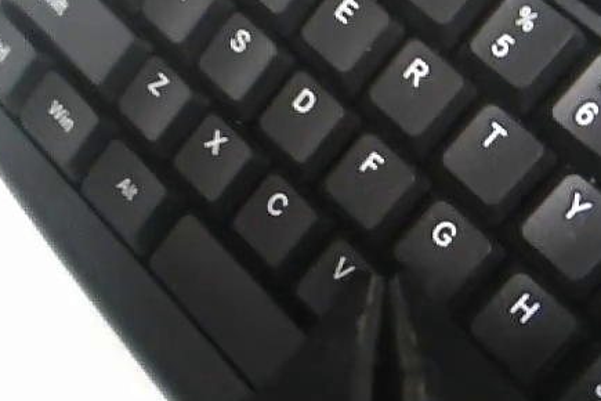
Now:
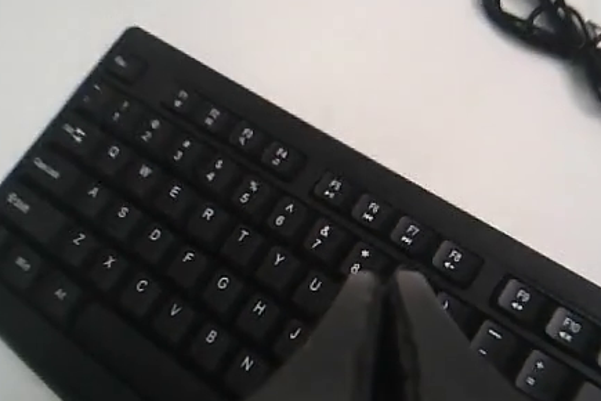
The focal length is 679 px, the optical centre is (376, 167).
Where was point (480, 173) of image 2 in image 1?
out of view
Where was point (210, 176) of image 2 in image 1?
out of view
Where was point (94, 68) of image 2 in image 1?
out of view
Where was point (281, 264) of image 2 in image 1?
[583, 219]
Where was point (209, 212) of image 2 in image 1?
[420, 68]
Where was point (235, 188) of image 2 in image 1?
[482, 19]
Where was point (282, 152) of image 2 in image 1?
out of view
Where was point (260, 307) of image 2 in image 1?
[527, 305]
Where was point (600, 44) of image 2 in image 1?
out of view
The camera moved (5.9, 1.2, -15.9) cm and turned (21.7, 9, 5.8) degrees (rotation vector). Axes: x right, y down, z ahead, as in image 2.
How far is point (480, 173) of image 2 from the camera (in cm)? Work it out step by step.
Match in image 1: out of view, so can't triangulate
Depth by eye ≈ 28.8 cm
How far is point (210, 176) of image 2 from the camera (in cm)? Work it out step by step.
Match in image 1: out of view, so can't triangulate
Depth by eye ≈ 29.1 cm
